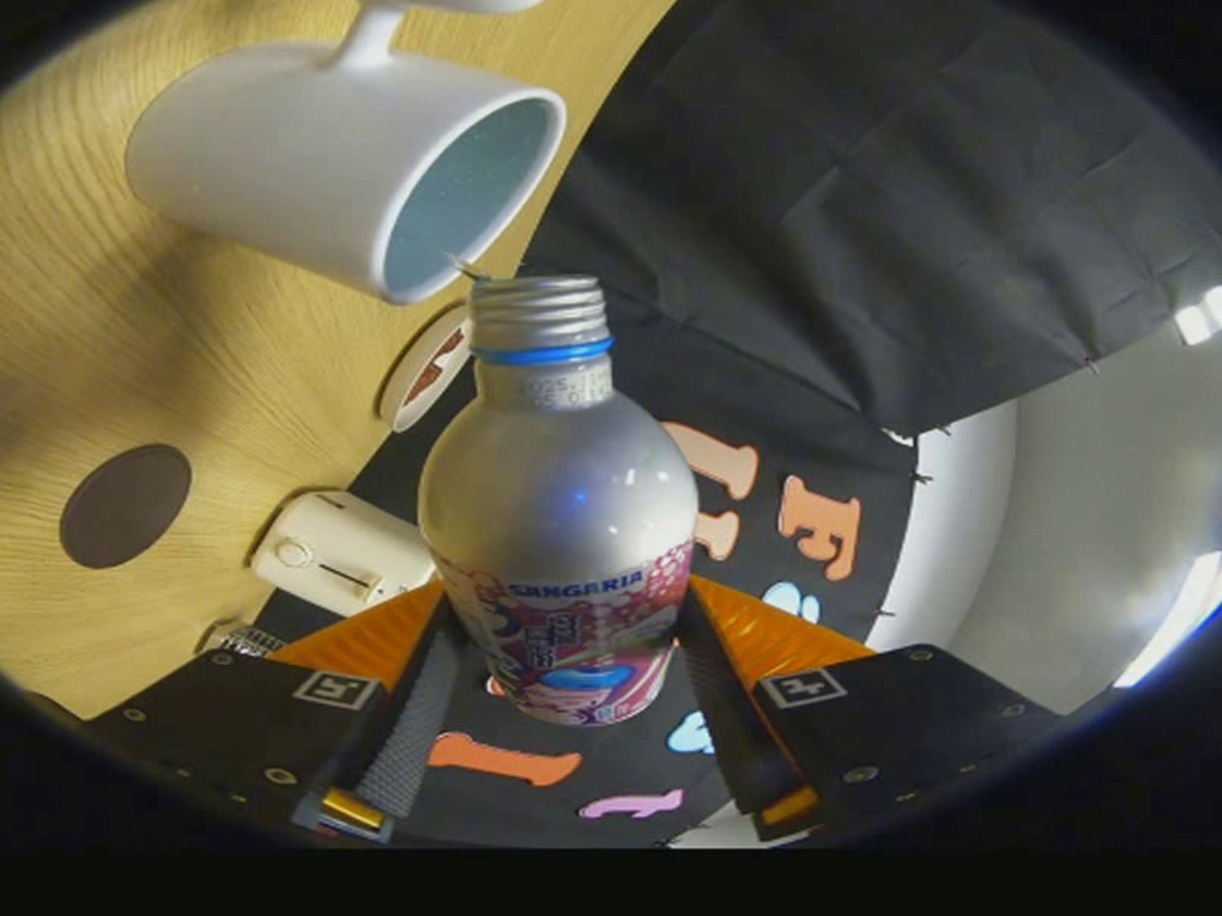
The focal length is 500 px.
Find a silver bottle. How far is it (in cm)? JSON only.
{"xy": [554, 489], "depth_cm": 9.5}
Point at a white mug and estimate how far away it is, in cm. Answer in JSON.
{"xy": [367, 168], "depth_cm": 7.1}
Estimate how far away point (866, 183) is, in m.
0.57
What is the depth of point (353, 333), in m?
0.34
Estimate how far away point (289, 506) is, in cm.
40.8
